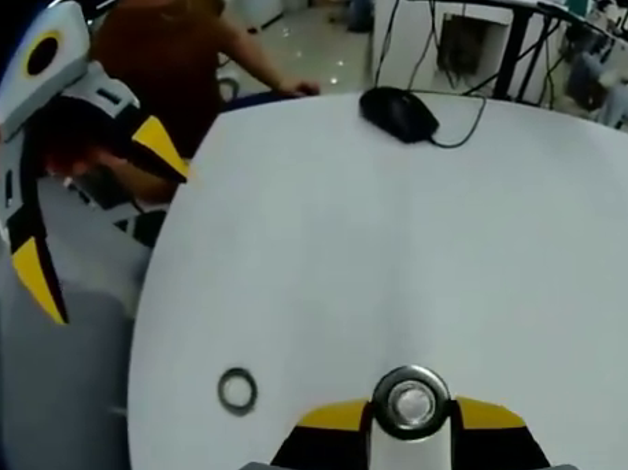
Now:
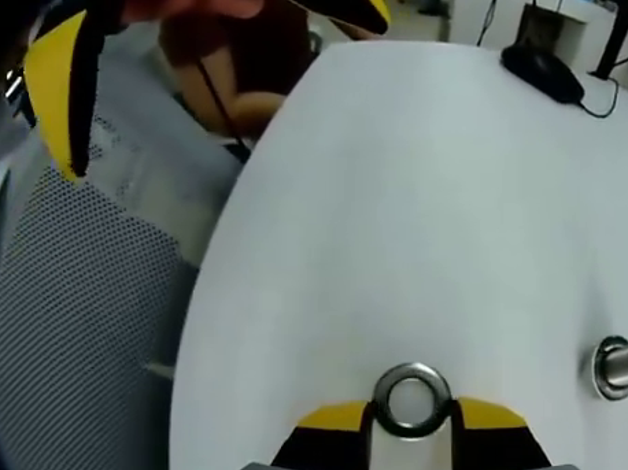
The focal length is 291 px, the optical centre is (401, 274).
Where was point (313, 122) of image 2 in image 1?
[194, 208]
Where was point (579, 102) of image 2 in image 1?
[430, 137]
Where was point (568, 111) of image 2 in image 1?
[419, 149]
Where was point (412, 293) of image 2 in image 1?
[248, 349]
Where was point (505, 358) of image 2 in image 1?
[310, 393]
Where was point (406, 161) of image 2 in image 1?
[251, 240]
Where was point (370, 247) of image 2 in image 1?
[224, 316]
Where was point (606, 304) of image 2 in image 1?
[408, 345]
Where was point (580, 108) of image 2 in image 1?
[431, 144]
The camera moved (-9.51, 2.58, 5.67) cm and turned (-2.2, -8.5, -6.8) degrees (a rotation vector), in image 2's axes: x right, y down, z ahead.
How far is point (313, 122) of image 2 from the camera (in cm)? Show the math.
In image 1: (194, 208)
Lens distortion: too large to triangulate
Depth by eye ≈ 21.3 cm
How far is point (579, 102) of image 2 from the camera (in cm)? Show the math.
In image 1: (430, 137)
Lens distortion: too large to triangulate
Depth by eye ≈ 23.0 cm
